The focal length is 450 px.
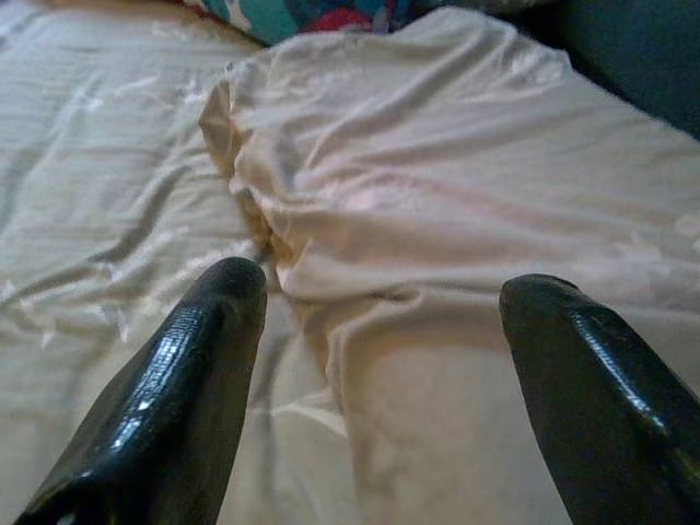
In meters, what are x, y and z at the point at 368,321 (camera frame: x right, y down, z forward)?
(0.009, 0.033, 0.247)

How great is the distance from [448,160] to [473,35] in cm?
23.6

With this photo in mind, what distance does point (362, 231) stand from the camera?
0.285m

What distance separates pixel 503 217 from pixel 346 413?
0.161 metres

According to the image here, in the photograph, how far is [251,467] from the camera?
273 millimetres

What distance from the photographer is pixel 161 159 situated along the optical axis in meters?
0.515

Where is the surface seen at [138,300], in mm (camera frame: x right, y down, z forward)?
(-180, 32, 368)

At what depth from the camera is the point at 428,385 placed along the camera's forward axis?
0.220 meters

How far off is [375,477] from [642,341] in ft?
0.645

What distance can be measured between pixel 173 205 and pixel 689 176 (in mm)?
457

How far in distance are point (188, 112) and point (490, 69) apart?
38.6 cm

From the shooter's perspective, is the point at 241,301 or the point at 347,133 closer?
the point at 241,301

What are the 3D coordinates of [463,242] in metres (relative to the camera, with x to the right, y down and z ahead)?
(0.067, -0.012, 0.266)

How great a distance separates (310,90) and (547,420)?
420 millimetres

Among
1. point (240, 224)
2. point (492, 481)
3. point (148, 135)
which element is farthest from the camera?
point (148, 135)

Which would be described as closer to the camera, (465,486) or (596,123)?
(465,486)

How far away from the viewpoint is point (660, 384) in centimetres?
6.1

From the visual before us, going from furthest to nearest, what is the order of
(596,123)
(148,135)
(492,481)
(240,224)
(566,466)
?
(148,135)
(240,224)
(596,123)
(492,481)
(566,466)

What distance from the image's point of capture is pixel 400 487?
21.6 cm

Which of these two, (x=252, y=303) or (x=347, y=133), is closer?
(x=252, y=303)

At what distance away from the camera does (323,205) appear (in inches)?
12.44

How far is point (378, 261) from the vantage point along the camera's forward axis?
26.8 centimetres

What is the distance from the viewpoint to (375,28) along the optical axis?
2.025ft
